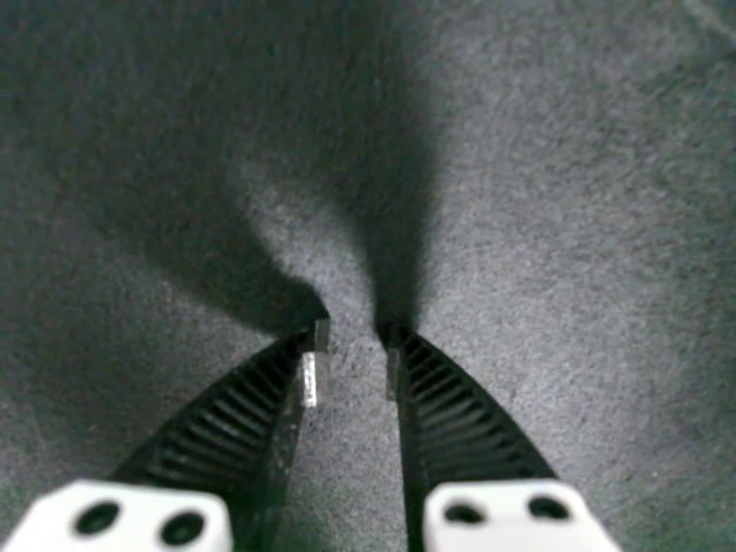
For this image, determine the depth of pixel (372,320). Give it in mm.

117 millimetres

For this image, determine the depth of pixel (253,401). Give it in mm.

96 millimetres

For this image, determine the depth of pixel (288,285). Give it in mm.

113 millimetres

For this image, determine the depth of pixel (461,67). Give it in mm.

90 millimetres

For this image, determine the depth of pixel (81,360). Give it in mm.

124 millimetres

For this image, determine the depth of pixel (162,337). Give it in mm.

120 millimetres

